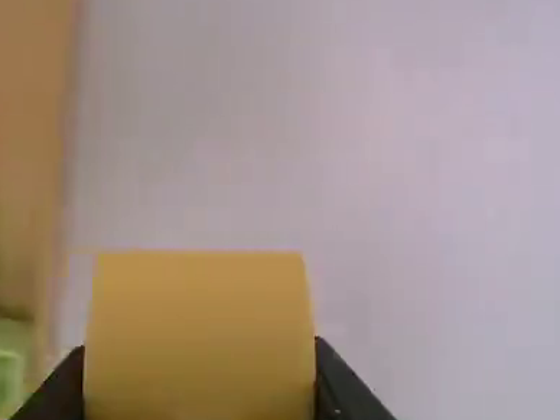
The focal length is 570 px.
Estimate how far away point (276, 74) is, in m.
0.19
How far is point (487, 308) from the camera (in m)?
0.21
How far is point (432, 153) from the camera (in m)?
0.19
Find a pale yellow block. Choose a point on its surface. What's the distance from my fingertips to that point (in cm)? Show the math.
Where the fingertips would meet: pixel (200, 371), depth ≈ 9.5 cm
Pale yellow block: pixel (202, 360), depth ≈ 7.9 cm
Forward = object depth - fingertip depth = 7.9 - 9.5 = -1.6 cm
Right of the fingertips ≈ 0.0 cm
Down from the fingertips ≈ -0.7 cm
Total distance = √(forward² + right² + down²) = √((-1.6)² + 0.0² + (-0.7)²) = 1.7 cm
